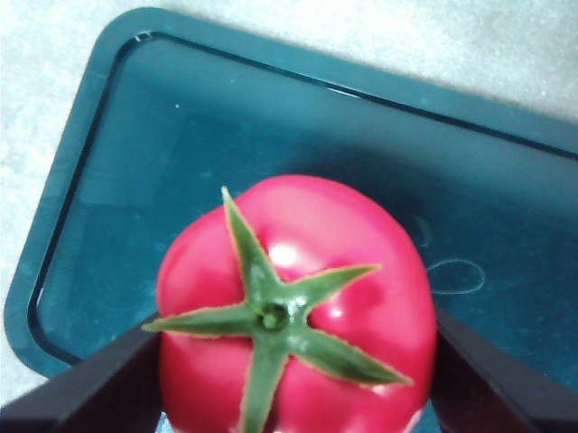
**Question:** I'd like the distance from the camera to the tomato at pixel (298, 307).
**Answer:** 78 mm

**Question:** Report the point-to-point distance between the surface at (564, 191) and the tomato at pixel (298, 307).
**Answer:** 112 mm

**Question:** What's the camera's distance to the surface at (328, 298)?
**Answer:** 78 mm

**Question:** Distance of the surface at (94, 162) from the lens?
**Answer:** 175 mm

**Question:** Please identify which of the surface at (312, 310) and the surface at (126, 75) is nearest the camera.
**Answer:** the surface at (312, 310)

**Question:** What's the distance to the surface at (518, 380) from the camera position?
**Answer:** 74 mm

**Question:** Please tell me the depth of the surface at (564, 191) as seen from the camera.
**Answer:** 139 mm

